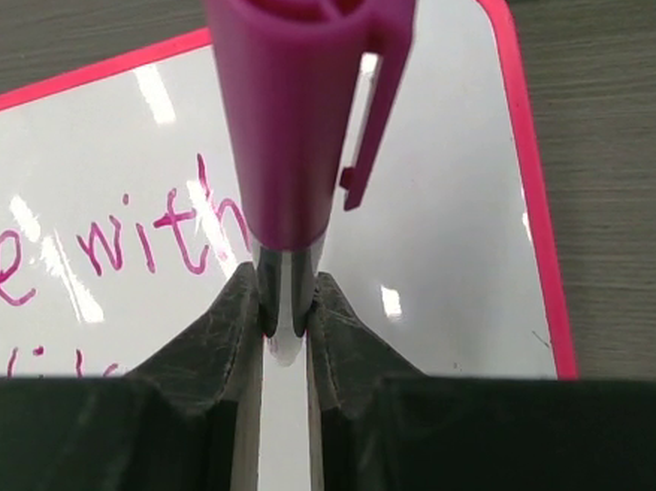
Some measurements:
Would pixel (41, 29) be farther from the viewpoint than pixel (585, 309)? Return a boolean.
True
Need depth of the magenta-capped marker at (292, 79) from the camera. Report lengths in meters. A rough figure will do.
Approximately 0.04m.
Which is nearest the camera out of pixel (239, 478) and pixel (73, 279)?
Pixel (239, 478).
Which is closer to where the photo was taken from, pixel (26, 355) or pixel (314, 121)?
Pixel (314, 121).
